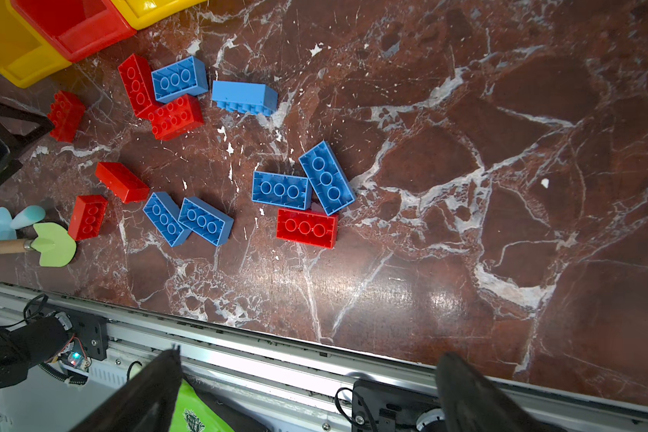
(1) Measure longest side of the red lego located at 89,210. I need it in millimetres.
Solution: ~70 millimetres
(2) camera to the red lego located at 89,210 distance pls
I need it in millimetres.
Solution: ~384 millimetres
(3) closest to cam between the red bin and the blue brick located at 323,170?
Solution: the blue brick
